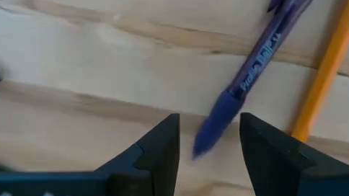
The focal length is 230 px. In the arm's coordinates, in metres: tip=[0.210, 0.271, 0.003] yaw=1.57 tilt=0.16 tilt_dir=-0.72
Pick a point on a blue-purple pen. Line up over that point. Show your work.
Blue-purple pen: pixel (262, 60)
Where the gripper would land: (214, 114)
Offset right in the image ≈ 0.019 m
Offset up in the image ≈ 0.029 m
Image right, in the arm's axes = (cos(yaw), sin(yaw)) = (cos(1.57), sin(1.57)) = (0.001, 1.000)
Image up, in the arm's axes = (-sin(yaw), cos(yaw)) = (-1.000, 0.001)
Move = offset right * image right + offset up * image up = 0.019 * (0.001, 1.000) + 0.029 * (-1.000, 0.001) = (-0.029, 0.019) m
Goal = tip + move = (0.210, 0.271) + (-0.029, 0.019) = (0.181, 0.290) m
Distance to move = sqrt((-0.029)^2 + 0.019^2) = 0.035 m
Lined up before moving (within 0.02 m)? 0.035 >= 0.02, so no
